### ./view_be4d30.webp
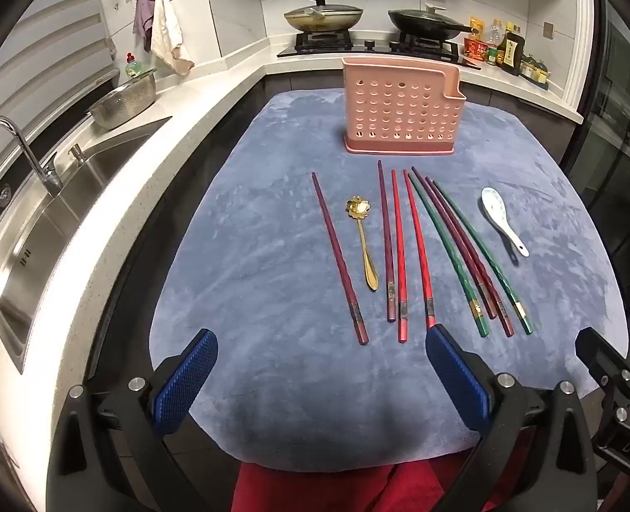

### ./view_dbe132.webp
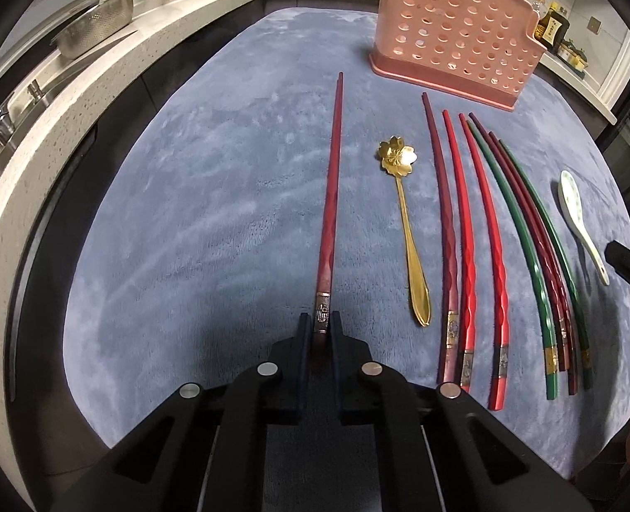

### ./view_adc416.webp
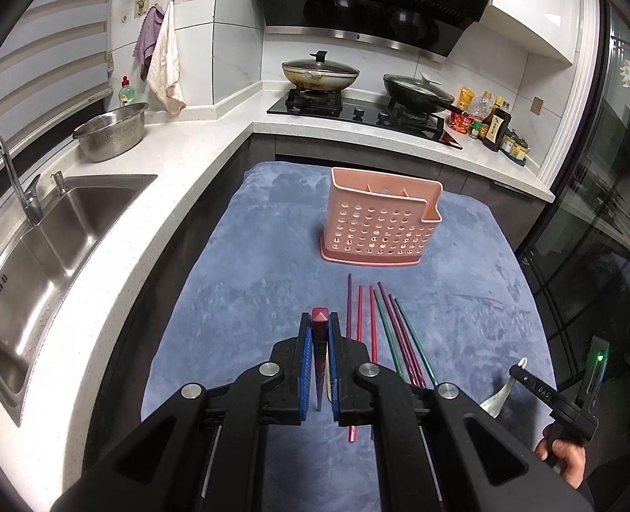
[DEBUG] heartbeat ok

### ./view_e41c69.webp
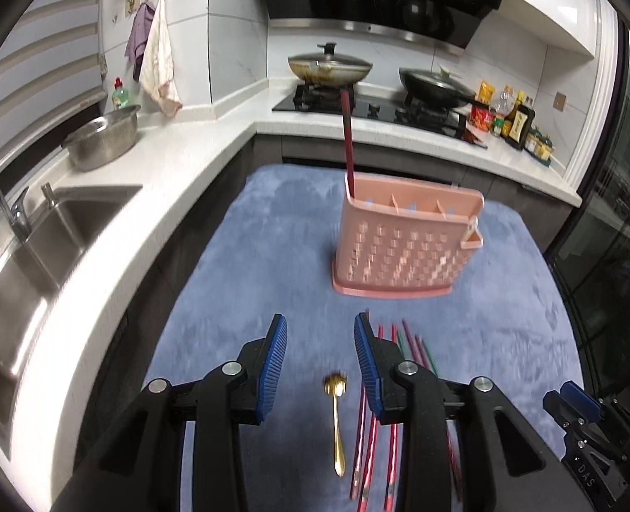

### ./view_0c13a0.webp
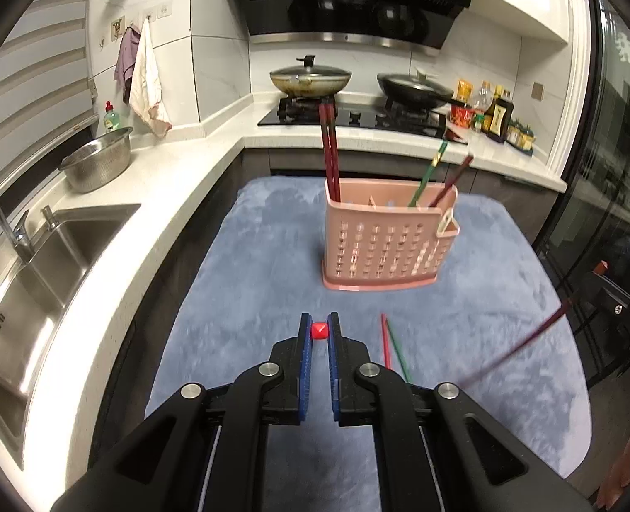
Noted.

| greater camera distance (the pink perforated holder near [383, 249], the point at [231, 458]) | The pink perforated holder near [383, 249]. |
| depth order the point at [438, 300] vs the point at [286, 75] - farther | The point at [286, 75]. |
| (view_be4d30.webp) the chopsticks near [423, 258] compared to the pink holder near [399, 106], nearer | The chopsticks. |
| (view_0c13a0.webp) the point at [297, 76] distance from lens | 72.9 cm. |
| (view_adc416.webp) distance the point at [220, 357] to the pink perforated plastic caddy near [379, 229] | 29.7 cm. |
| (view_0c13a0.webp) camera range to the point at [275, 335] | 32.4 cm. |
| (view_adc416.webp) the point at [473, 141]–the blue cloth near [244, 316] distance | 127.2 cm. |
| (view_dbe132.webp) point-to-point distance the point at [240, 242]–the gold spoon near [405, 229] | 9.5 cm. |
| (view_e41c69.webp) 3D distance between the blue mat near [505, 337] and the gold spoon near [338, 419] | 28.0 cm. |
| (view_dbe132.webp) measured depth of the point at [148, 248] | 13.8 cm. |
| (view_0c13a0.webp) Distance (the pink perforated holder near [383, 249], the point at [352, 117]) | 66.8 cm. |
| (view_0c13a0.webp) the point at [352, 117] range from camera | 79.0 cm. |
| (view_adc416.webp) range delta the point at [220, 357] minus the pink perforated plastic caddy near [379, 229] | -7.5 cm. |
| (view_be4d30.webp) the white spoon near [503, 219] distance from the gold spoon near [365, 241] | 19.5 cm. |
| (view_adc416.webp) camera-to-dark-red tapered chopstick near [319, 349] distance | 12.0 cm. |
